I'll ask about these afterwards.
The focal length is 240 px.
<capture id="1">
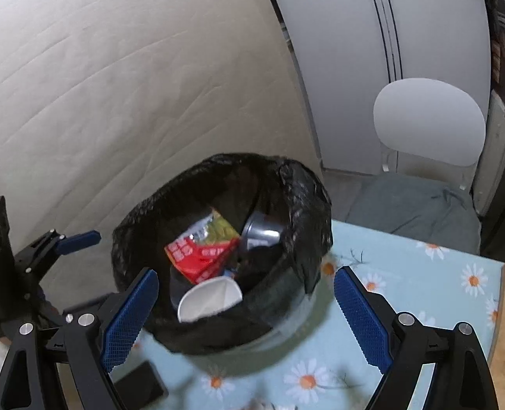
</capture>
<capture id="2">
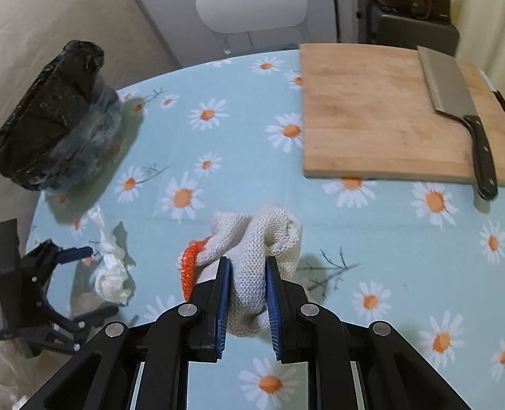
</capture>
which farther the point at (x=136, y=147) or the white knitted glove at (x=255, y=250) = point at (x=136, y=147)
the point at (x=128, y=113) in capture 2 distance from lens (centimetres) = 41
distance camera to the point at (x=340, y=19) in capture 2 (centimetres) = 92
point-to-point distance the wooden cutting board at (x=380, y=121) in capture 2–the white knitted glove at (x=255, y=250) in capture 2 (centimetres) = 24
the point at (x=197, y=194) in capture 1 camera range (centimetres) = 37
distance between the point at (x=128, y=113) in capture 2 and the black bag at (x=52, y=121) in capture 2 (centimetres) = 20
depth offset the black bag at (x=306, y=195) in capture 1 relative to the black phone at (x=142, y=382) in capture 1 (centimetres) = -8
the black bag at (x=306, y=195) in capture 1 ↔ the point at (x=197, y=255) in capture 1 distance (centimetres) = 20
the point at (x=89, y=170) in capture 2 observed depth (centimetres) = 33
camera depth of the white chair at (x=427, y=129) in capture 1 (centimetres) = 59
